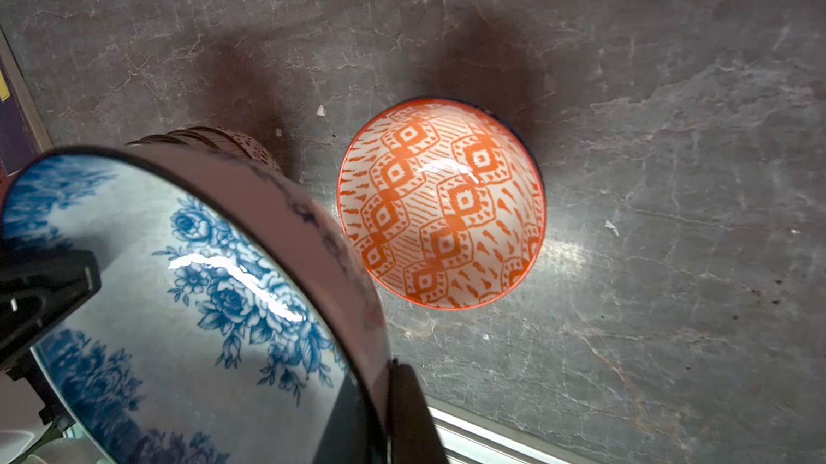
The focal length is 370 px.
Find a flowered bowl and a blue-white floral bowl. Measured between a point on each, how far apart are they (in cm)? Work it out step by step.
Flowered bowl: at (441, 193), depth ≈ 25.4 cm
Blue-white floral bowl: at (197, 368), depth ≈ 14.1 cm
Offset in the image plane ≈ 12.8 cm
Depth offset = 25.4 - 14.1 = 11.3 cm
Total distance = √(offset in the image plane² + depth offset²) = √(12.8² + 11.3²) = 17.1 cm
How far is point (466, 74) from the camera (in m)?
0.25
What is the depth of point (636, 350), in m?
0.25
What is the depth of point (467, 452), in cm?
33.8
